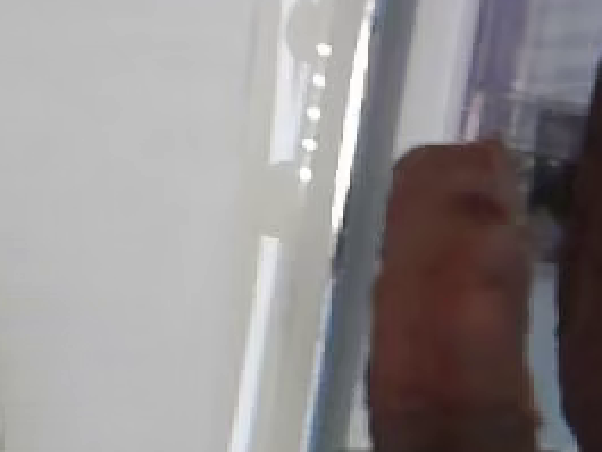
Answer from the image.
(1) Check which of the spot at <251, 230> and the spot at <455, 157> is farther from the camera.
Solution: spot at <251, 230>
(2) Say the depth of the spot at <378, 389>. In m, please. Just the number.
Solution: 0.104
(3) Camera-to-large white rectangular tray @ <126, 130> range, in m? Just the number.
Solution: 0.252
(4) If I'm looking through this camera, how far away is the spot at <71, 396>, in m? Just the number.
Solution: 0.264
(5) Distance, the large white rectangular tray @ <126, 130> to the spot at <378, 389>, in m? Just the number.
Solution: 0.158
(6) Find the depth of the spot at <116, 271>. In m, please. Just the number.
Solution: 0.257
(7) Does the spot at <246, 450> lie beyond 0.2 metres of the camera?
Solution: yep
